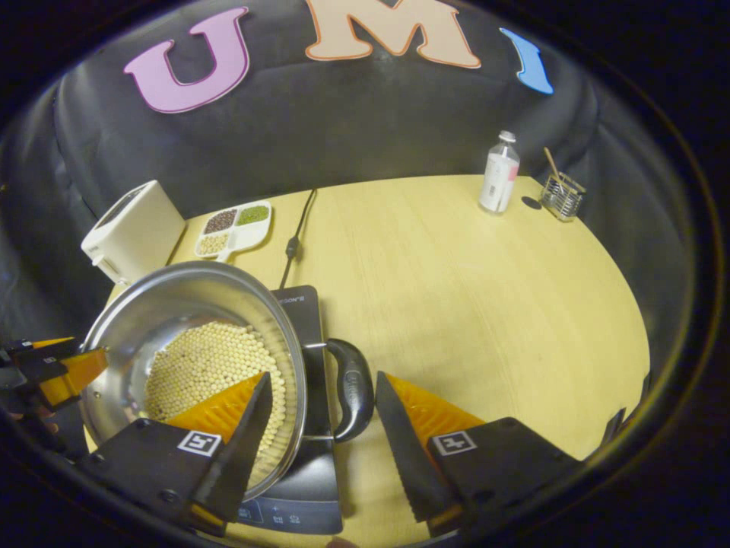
Question: What's the depth of the bottle @ 499,183 in this frame (cm)?
Answer: 39.0

Question: How far does the spot at pixel 338,139 lie from the point of view of this shot (cm)?
Answer: 43.2

Question: Next: depth of the spot at pixel 510,186 minus depth of the spot at pixel 246,419. Report lengths in cm.
Answer: 30.7

